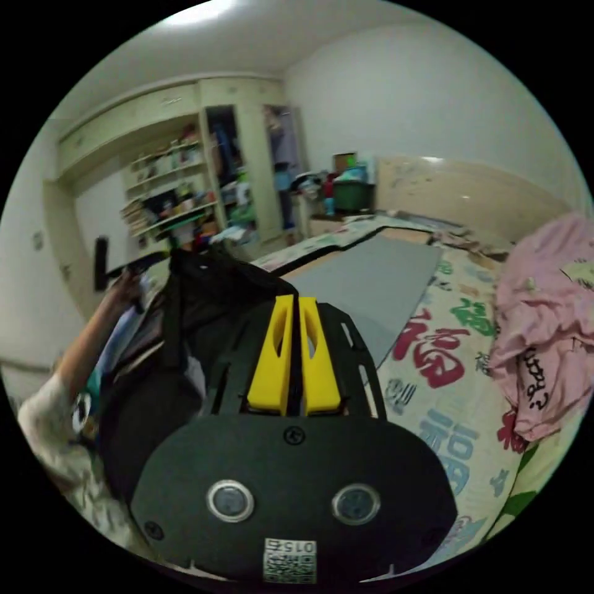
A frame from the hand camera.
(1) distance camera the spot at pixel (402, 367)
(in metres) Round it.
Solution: About 0.51 m
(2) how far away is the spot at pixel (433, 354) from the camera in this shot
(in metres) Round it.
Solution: About 0.51 m
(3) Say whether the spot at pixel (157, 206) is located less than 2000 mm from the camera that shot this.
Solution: No
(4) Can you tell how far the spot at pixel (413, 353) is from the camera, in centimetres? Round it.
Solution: About 54 cm
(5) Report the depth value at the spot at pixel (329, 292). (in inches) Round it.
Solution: About 37 in
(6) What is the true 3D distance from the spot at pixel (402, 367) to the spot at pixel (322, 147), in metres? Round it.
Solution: About 4.61 m
